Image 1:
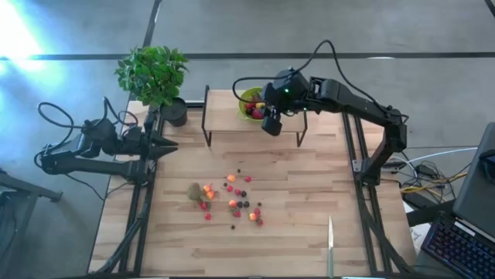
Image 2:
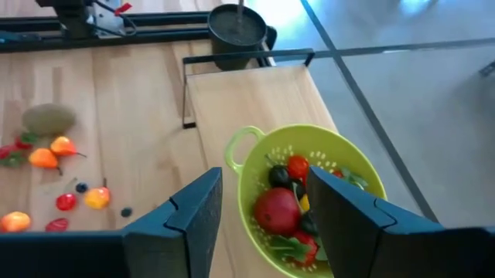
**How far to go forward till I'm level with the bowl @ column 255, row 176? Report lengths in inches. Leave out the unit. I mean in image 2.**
6.0

